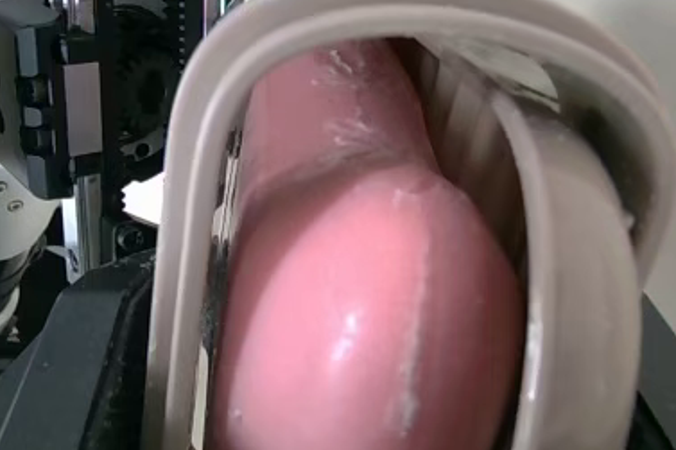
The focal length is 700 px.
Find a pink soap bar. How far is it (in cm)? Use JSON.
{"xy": [373, 332], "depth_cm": 5.5}
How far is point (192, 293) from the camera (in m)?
0.064
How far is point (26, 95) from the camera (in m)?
0.146
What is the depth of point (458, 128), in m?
0.072
